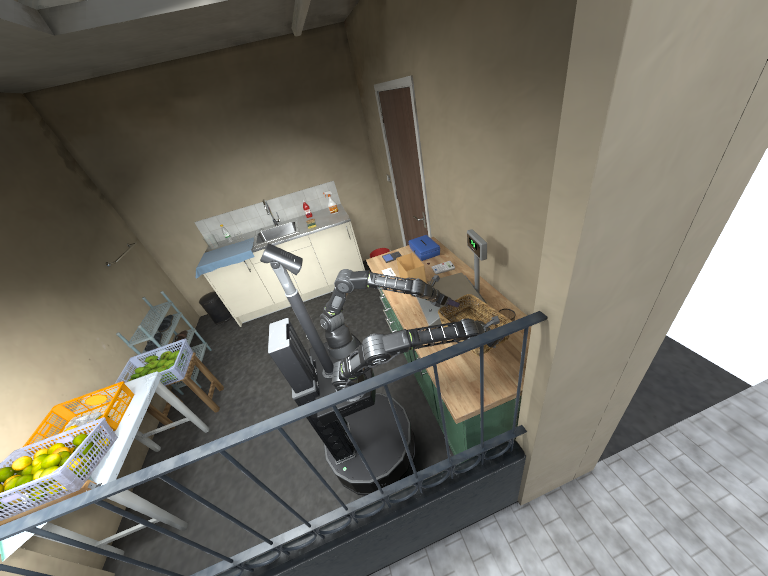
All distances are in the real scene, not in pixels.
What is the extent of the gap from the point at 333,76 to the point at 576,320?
132.34 inches

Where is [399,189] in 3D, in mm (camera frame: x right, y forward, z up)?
(161, 2923, 1020)

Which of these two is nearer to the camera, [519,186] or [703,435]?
[519,186]

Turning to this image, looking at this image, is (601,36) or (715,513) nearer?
(601,36)

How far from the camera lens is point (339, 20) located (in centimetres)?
269.1

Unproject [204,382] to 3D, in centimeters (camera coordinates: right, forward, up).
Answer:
(-183.3, 288.2, -96.5)

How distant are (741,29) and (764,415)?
240.9 cm

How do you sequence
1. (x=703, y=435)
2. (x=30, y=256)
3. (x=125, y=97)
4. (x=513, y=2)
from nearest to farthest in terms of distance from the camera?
(x=513, y=2) → (x=703, y=435) → (x=30, y=256) → (x=125, y=97)

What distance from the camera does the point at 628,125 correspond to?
50.1cm

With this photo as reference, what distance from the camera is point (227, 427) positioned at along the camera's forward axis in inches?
94.57

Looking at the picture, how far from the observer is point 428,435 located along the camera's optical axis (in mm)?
2009

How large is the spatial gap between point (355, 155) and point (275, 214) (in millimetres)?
1222

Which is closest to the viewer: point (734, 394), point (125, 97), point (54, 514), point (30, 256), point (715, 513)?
point (54, 514)

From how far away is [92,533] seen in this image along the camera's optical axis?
1.785 m

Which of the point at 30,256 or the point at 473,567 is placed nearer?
the point at 473,567

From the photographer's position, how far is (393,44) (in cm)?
192.7

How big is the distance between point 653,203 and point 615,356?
0.576 meters

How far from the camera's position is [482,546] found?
4.905ft

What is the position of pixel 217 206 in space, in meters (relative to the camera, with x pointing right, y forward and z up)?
(-1.932, 3.276, 0.946)

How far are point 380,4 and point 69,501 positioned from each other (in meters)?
2.811

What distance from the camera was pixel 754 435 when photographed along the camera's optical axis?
1.631 metres

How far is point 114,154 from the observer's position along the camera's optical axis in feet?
9.114

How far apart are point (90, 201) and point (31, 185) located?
20.88 inches
